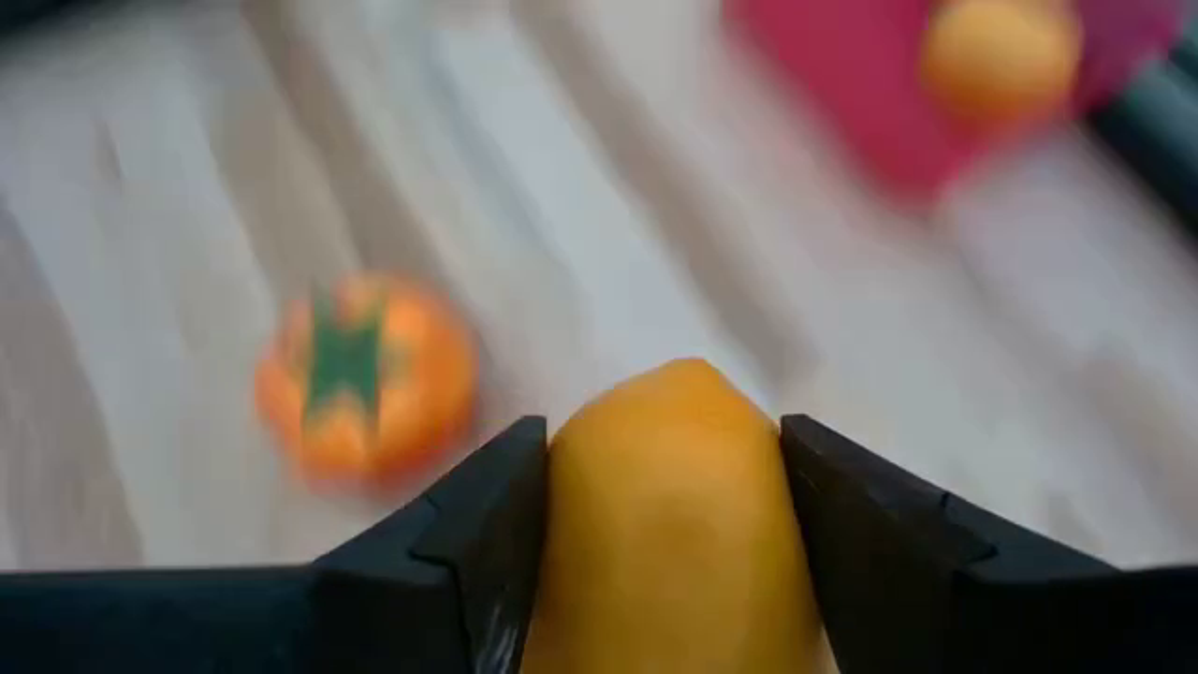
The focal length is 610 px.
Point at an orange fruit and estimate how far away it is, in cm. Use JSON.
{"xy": [367, 371], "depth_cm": 21.9}
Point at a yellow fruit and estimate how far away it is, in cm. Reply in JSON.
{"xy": [676, 583], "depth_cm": 8.1}
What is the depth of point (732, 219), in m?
0.304
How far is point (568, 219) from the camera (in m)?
0.303
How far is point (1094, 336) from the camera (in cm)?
28.6
